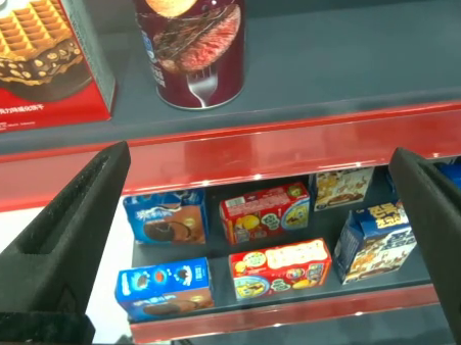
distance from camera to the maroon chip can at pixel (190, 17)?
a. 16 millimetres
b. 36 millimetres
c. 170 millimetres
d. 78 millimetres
c
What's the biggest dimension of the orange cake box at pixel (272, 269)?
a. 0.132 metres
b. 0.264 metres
a
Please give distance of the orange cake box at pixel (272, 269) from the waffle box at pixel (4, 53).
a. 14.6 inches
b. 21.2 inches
a
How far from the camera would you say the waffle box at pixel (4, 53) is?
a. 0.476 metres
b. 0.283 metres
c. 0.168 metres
c
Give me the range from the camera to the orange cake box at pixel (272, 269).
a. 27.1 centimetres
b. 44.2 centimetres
b
